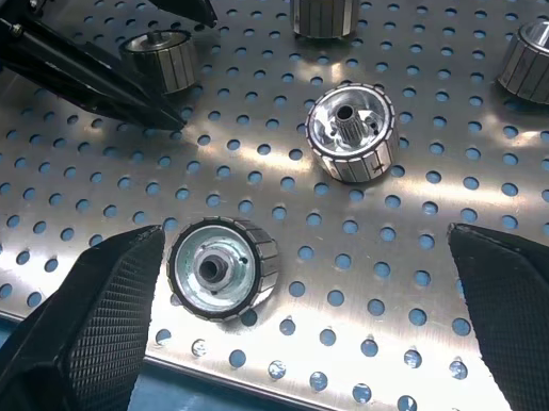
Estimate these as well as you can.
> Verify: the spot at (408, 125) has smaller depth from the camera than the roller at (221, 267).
no
